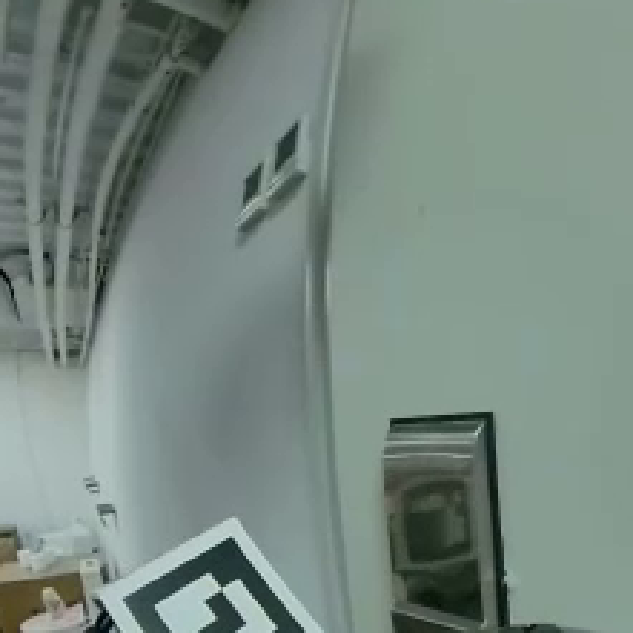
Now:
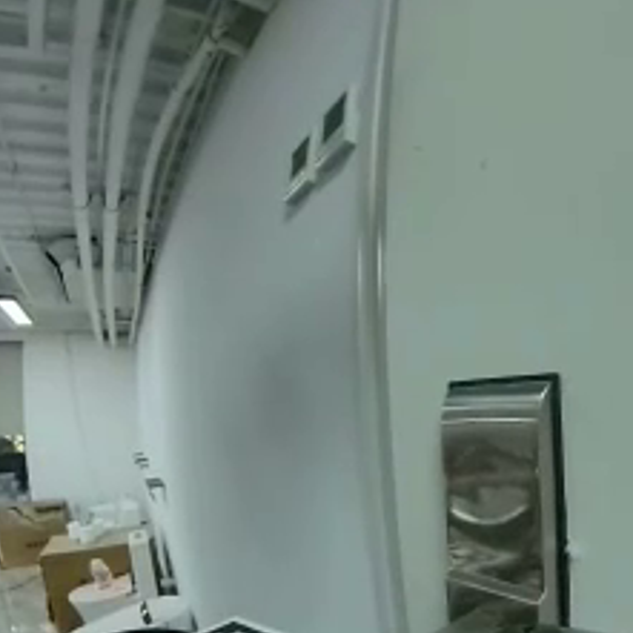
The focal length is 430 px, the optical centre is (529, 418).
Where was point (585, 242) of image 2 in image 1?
[517, 284]
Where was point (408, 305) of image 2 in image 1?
[351, 340]
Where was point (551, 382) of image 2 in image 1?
[485, 420]
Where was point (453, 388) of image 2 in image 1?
[394, 424]
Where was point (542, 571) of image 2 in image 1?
[481, 602]
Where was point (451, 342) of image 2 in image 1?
[392, 378]
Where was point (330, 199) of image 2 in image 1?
[281, 227]
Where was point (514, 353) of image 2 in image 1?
[453, 388]
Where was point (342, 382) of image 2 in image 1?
[291, 411]
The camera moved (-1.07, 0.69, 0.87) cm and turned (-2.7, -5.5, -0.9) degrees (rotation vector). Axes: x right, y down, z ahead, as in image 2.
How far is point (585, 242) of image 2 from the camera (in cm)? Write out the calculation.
Same point in image 1: (517, 284)
Lens distortion: too large to triangulate
Depth: about 18.2 cm
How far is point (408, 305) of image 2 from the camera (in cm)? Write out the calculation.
Same point in image 1: (351, 340)
Lens distortion: too large to triangulate
Depth: about 25.3 cm
